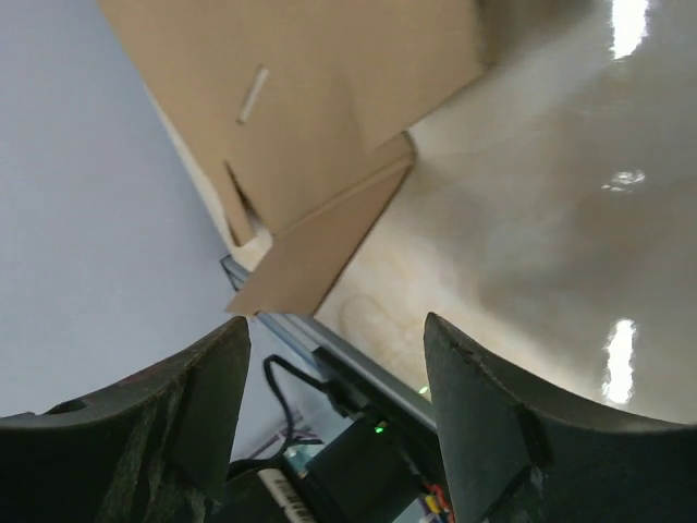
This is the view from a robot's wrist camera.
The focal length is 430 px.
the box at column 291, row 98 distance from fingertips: 9.5 centimetres.
